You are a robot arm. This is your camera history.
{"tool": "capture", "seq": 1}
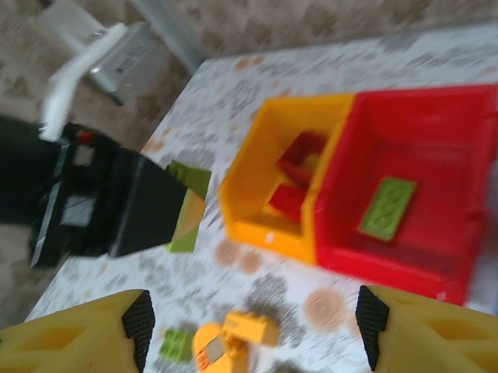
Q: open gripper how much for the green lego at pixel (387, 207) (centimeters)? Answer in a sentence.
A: I'd estimate 3.3 centimetres.
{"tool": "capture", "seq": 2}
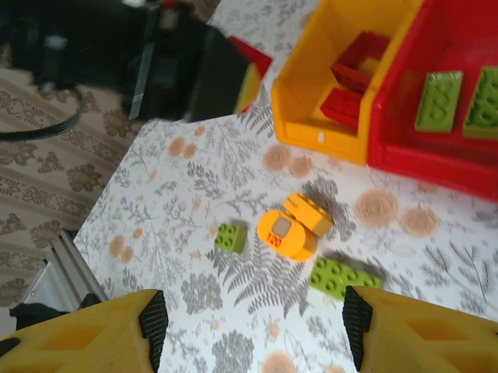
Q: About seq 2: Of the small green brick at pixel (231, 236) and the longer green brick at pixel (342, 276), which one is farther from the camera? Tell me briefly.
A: Looks like the small green brick.
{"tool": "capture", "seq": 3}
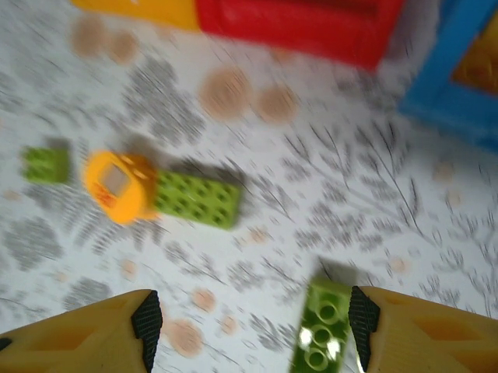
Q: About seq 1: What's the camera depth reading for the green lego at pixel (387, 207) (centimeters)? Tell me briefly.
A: Estimated at 30.3 centimetres.
